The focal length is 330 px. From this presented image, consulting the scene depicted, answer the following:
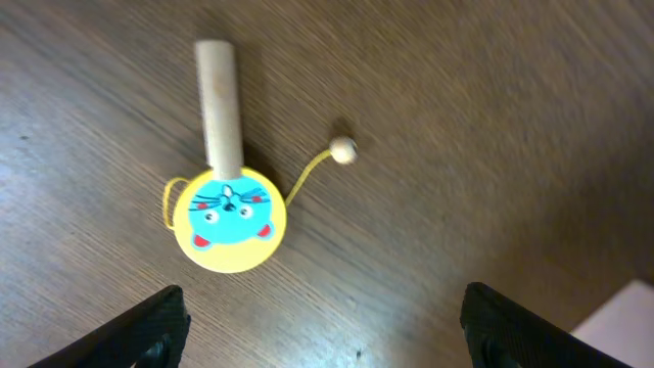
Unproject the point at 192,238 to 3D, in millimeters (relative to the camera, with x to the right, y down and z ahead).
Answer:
(-62, 24, 150)

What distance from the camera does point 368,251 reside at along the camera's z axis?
17.8cm

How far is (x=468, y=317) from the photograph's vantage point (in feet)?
0.308

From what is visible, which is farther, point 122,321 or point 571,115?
point 571,115

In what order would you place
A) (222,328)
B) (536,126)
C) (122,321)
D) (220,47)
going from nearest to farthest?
(122,321) < (220,47) < (536,126) < (222,328)

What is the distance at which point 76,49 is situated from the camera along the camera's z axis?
151 millimetres

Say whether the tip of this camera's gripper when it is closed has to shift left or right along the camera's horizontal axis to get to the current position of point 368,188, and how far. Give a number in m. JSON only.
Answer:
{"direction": "right", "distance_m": 0.021}

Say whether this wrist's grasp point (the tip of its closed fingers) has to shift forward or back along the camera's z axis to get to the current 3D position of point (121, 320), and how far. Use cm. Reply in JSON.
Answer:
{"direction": "back", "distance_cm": 2.4}

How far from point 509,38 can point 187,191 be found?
0.542 feet

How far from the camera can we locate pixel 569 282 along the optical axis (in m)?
0.185

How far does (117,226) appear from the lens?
0.170 metres

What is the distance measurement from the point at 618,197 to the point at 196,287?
0.231 metres

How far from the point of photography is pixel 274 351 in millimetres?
190

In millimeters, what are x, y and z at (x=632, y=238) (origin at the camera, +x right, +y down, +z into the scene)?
(166, 30, 180)

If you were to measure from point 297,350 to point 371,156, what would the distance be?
0.387 feet

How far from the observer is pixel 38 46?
15.1 cm

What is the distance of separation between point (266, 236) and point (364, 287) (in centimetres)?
6.3

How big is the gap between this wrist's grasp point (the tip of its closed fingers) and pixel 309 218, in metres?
0.080

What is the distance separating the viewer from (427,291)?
0.603 ft

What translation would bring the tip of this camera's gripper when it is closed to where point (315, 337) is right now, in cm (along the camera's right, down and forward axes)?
(-0.7, 5.3, 9.3)

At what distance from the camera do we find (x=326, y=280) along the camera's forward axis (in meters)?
0.181

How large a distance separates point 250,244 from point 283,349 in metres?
0.073

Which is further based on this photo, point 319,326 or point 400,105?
point 319,326

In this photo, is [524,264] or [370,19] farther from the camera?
[524,264]

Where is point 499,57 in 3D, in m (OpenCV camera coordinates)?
(0.081, -0.061, 0.157)

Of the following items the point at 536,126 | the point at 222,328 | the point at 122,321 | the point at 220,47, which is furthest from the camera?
the point at 222,328

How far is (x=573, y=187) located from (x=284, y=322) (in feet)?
0.564
